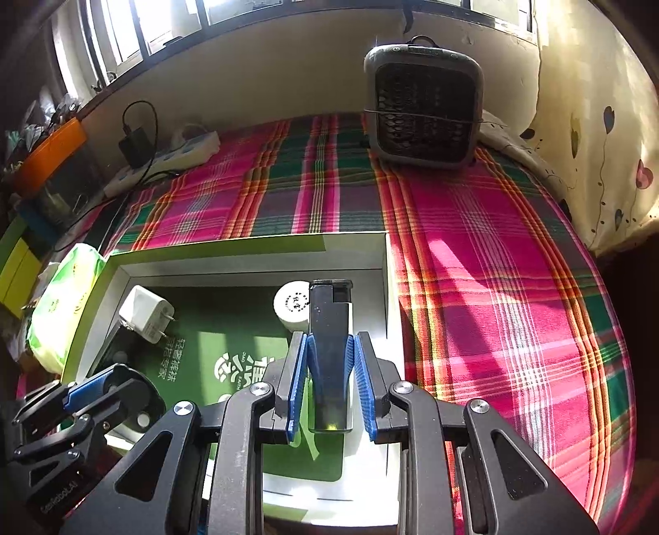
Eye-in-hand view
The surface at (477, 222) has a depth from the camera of 189mm.
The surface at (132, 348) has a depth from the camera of 140mm.
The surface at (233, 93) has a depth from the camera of 327mm.
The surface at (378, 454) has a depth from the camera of 104mm.
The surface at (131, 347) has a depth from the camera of 139mm.
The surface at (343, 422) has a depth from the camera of 104mm.
